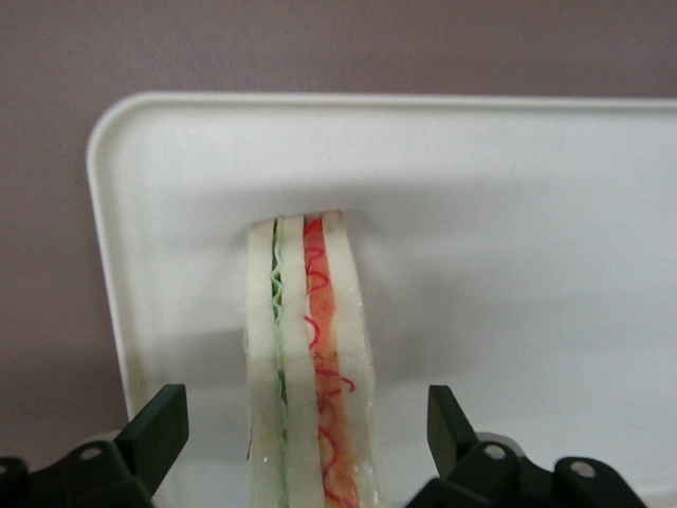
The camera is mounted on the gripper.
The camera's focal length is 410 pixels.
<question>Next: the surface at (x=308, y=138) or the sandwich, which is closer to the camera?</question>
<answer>the sandwich</answer>
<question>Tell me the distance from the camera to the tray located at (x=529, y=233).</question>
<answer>0.226 m</answer>
